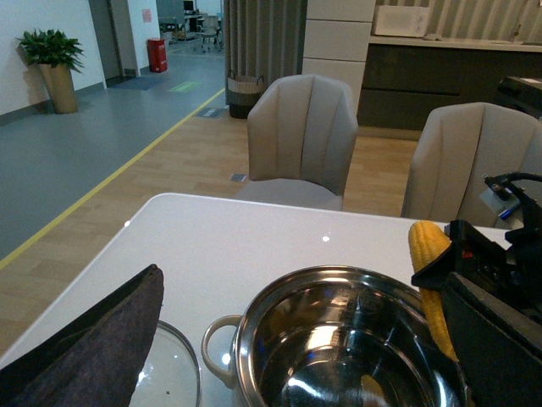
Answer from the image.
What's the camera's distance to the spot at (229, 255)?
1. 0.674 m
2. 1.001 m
1.
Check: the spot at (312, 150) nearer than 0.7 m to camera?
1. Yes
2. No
2.
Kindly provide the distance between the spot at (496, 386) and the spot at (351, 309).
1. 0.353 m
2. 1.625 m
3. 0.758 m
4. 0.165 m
1.
